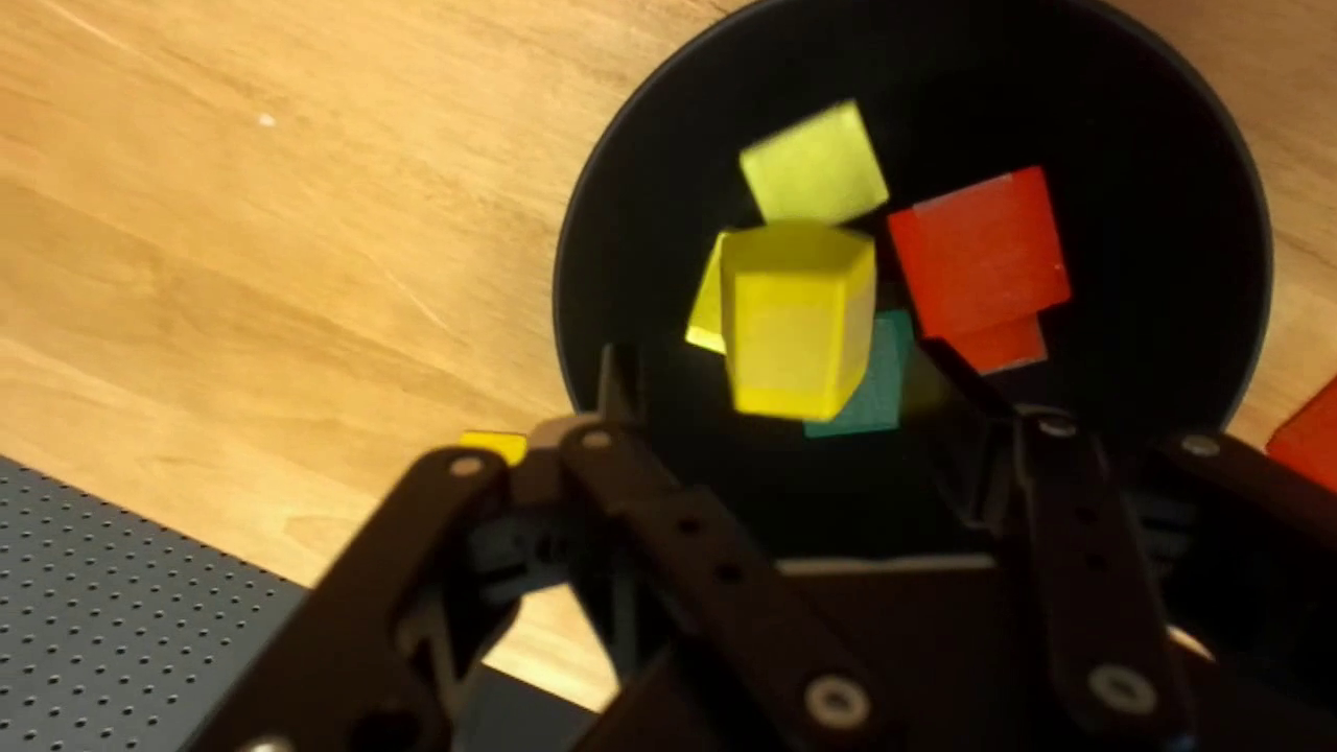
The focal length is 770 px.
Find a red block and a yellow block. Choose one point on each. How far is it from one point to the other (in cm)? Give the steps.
Red block: pixel (980, 257), depth ≈ 21.4 cm
Yellow block: pixel (815, 166), depth ≈ 22.0 cm
Offset in the image plane ≈ 5.2 cm
Depth offset = 22.0 - 21.4 = 0.6 cm
Straight-line distance = √(offset in the image plane² + depth offset²) = √(5.2² + 0.6²) = 5.2 cm
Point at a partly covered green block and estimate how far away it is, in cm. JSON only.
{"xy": [876, 393], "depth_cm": 24.5}
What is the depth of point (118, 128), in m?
0.304
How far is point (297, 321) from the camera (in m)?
0.318
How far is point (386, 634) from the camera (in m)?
0.081
